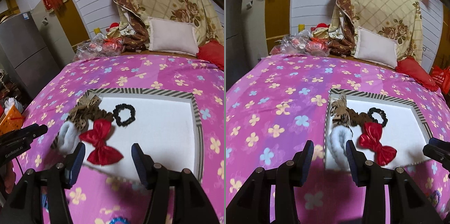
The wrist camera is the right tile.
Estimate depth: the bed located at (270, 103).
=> It's about 28.5 centimeters away.
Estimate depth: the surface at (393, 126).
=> It's about 28.1 centimeters away.
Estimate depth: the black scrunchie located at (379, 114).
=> It's about 30.4 centimeters away.
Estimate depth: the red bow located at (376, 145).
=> It's about 21.1 centimeters away.
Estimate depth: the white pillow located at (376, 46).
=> It's about 74.9 centimeters away.
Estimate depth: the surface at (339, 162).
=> It's about 16.1 centimeters away.
